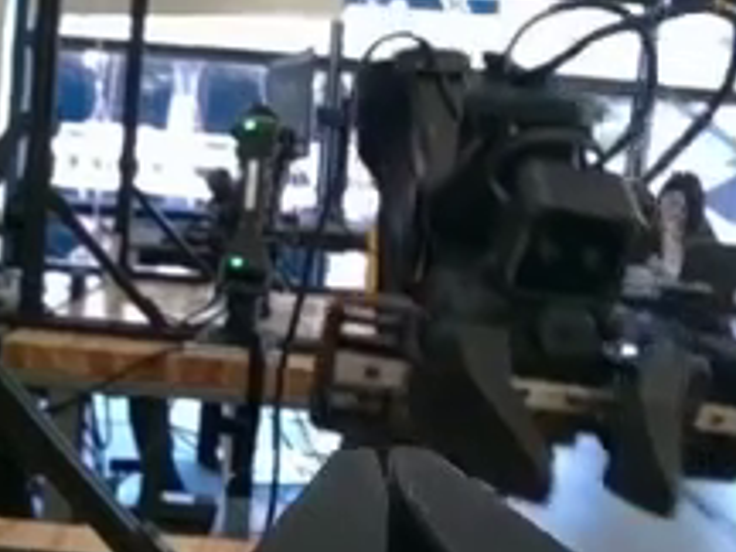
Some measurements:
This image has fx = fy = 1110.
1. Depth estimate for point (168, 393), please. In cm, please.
~168.1cm
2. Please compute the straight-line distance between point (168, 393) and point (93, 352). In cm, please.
~13.2cm
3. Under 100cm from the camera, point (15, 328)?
No
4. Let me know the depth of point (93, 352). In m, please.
~1.683m
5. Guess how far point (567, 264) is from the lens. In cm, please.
~43.9cm
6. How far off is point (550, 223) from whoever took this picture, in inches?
~17.0in
